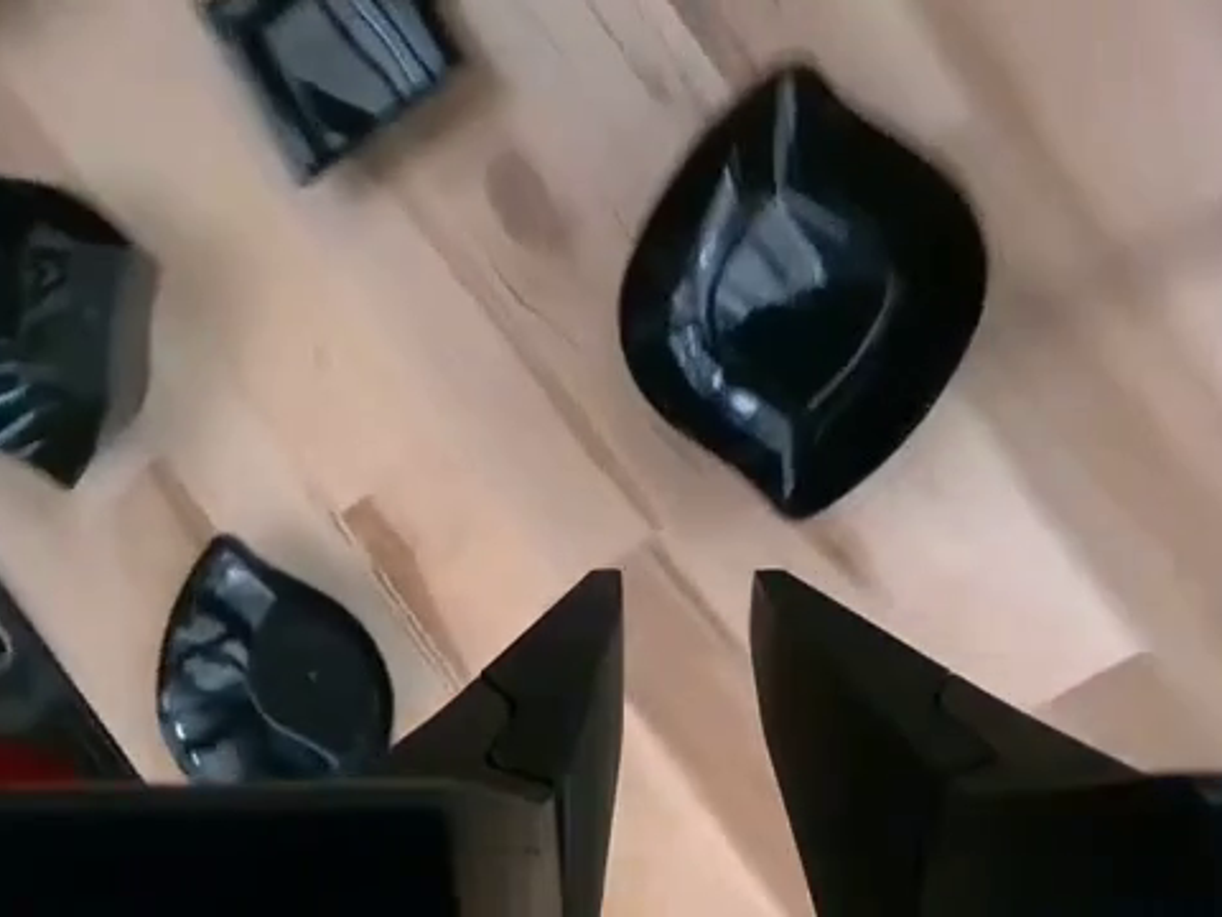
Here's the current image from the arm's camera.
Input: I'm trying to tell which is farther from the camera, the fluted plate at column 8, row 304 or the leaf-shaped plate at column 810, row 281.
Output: The fluted plate
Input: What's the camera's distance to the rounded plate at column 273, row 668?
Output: About 25.7cm
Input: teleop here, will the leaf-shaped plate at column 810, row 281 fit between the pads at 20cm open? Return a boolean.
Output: True
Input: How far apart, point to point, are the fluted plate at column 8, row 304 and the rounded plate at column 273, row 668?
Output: About 14.1cm
